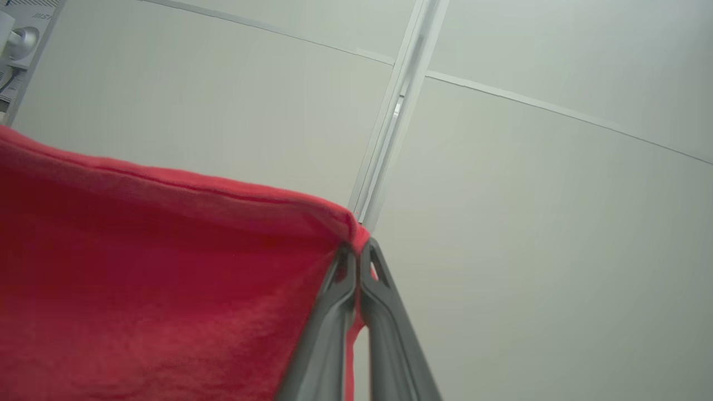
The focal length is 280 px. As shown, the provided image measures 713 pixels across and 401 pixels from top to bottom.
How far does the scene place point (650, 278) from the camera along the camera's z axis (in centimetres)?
58.4

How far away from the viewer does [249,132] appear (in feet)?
2.22

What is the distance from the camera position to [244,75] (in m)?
0.69

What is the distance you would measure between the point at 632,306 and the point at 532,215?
293 millimetres

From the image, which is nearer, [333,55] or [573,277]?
[573,277]

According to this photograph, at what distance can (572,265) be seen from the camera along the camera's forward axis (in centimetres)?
60.4

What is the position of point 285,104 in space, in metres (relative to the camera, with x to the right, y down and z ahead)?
(-0.174, -0.290, 0.675)

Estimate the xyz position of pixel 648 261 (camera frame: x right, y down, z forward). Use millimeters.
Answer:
(653, 86, 587)

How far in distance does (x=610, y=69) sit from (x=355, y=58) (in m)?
0.60

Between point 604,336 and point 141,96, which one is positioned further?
point 141,96

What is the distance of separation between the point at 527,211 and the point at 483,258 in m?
0.15

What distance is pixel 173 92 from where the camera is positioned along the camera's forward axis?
696 mm

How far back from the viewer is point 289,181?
666 millimetres

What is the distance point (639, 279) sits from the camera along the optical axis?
1.925 ft

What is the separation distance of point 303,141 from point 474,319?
22.54 inches

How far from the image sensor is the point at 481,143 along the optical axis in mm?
643
